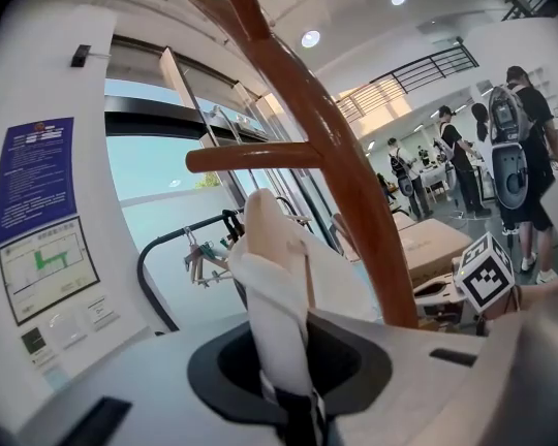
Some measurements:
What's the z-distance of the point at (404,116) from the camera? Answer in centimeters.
About 333.5 cm.
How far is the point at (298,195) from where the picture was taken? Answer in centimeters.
About 257.2 cm.
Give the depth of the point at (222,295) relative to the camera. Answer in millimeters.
About 838 mm.
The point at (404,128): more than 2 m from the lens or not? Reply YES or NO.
YES.
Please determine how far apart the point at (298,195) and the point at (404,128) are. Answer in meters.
About 4.453 m.
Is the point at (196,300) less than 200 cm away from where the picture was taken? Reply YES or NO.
YES.
